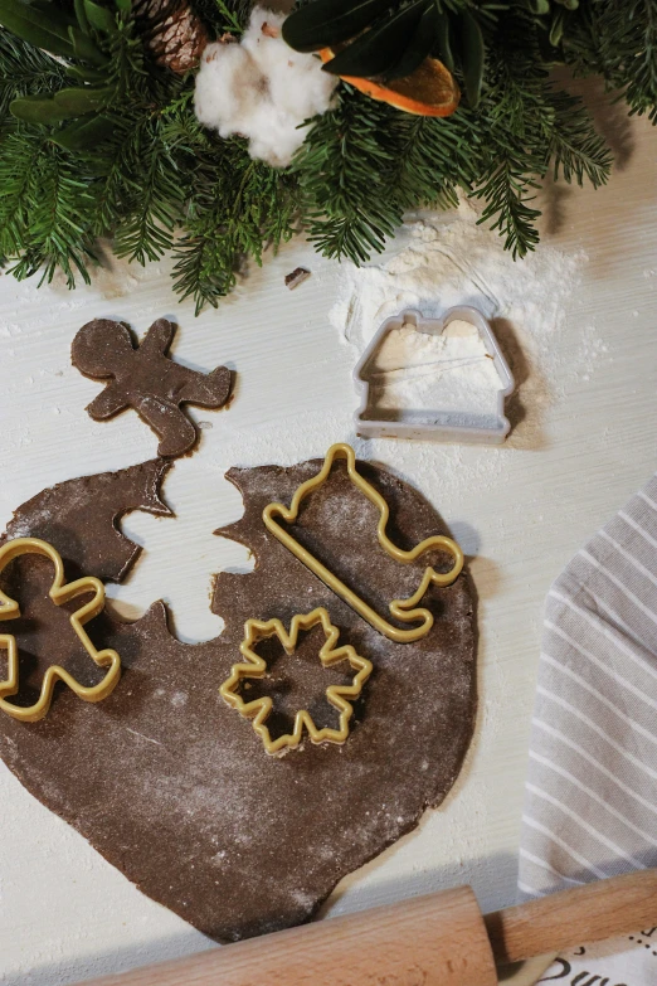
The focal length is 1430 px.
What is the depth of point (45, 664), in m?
0.649
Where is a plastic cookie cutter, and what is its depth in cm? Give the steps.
Position in the image: (385, 542)
Edges: (300, 486), (431, 615)
Apparent size = √((431 - 300)² + (615 - 486)²) = 184 px
Physical size ≈ 8.4 cm
Distance = focal length × physical size / apparent size = 1430 × 8.4 / 184 = 65.3 cm
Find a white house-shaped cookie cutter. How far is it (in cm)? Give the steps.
Position in the image: (434, 418)
Edges: (358, 392), (514, 382)
Apparent size = √((514 - 358)² + (392 - 382)²) = 156 px
Physical size ≈ 7.6 cm
Distance = focal length × physical size / apparent size = 1430 × 7.6 / 156 = 69.7 cm
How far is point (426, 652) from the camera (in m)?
0.650
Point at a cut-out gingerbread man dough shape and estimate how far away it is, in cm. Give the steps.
Position in the image: (146, 380)
Edges: (77, 334), (219, 407)
Apparent size = √((219 - 77)² + (407 - 334)²) = 160 px
Physical size ≈ 7.8 cm
Distance = focal length × physical size / apparent size = 1430 × 7.8 / 160 = 69.7 cm
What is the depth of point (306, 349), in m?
0.717
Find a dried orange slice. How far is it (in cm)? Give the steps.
Position in the image: (412, 88)
Edges: (322, 61), (460, 97)
Apparent size = √((460 - 322)² + (97 - 61)²) = 143 px
Physical size ≈ 6.0 cm
Distance = focal length × physical size / apparent size = 1430 × 6.0 / 143 = 60.0 cm
